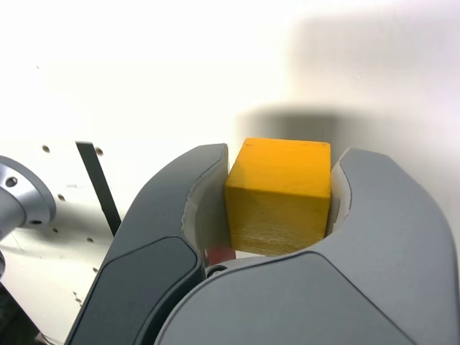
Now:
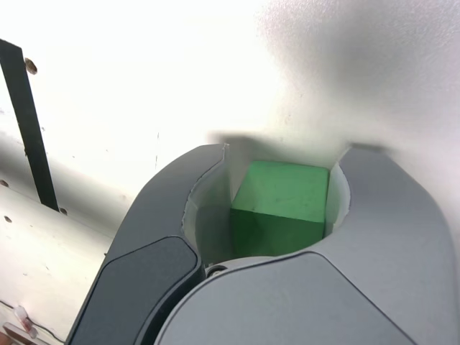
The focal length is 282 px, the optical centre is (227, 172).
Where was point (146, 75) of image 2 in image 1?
[166, 133]
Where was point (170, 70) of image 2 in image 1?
[179, 125]
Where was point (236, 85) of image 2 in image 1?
[216, 121]
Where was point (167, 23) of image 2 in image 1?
[170, 102]
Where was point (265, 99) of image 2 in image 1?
[235, 123]
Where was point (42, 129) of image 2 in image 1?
[110, 188]
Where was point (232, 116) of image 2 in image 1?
[221, 139]
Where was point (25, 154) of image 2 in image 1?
[102, 212]
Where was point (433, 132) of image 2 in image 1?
[330, 108]
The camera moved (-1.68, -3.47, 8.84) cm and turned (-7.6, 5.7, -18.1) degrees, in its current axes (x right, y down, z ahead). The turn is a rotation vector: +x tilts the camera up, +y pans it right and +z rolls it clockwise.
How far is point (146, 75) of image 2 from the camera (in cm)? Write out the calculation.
Match in image 1: (166, 133)
Lens distortion: small
Without the rotation = (166, 133) rotated by (7.6, -5.7, 18.1) degrees = (156, 70)
Disparity in x = 156 - 146 = 10 px
Pixels from centre = 156 - 227 = -71 px
Depth = (focal length * move right - pixels from centre * move ahead) / disparity = (282 * (-1.68) - (-71) * 8.84) / 10 = (-473.76 - (-627.64)) / 10 = 153.88 / 10 = 15.4 cm
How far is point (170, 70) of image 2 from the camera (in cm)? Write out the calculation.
Match in image 1: (179, 125)
Lens distortion: small
Without the rotation = (179, 125) rotated by (7.6, -5.7, 18.1) degrees = (172, 67)
Disparity in y = 67 - 70 = -3 px, too small to triangulate
Depth by eye ≈ 13.9 cm
